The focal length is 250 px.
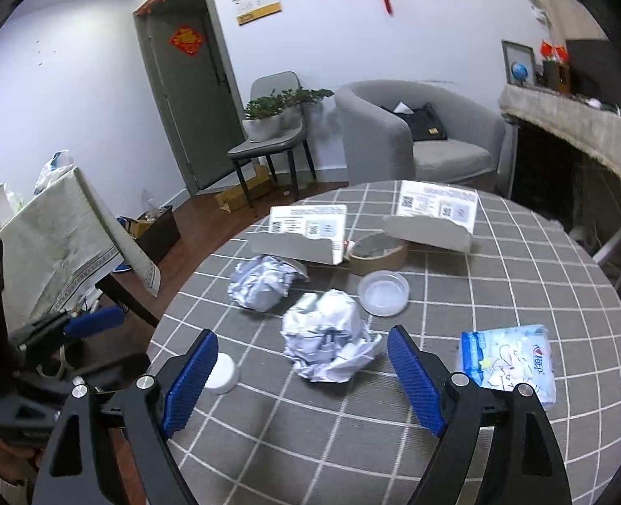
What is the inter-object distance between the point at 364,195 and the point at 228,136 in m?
2.543

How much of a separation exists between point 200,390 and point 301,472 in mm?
79

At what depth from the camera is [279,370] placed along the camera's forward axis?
160 mm

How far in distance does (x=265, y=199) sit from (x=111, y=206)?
120.8 centimetres

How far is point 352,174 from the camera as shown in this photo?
45.76 inches

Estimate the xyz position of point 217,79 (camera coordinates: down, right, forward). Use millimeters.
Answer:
(-1804, -946, 2058)

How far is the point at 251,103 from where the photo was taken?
117.2 cm

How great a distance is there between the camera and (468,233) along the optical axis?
0.527 ft

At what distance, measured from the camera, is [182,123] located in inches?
76.70

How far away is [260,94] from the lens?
1388 mm

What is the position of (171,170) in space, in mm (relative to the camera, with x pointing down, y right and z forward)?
(-762, -1271, 1998)

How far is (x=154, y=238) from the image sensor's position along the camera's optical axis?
1.325 metres

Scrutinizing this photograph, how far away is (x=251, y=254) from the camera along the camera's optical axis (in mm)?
277

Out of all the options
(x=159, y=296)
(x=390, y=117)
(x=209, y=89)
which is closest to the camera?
(x=390, y=117)

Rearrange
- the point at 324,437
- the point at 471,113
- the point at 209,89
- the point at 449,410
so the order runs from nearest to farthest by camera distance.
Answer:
the point at 449,410 < the point at 324,437 < the point at 471,113 < the point at 209,89

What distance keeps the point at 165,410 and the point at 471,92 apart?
172.1 cm

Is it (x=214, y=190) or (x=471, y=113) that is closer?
(x=471, y=113)

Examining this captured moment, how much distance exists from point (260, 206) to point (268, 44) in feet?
3.711

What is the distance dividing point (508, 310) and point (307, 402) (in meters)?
0.166

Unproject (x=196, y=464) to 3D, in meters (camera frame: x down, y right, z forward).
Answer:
(0.133, -0.071, 0.105)

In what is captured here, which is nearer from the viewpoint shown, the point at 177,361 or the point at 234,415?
the point at 177,361

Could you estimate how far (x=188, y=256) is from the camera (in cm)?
132.7

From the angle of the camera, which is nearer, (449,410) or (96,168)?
(449,410)
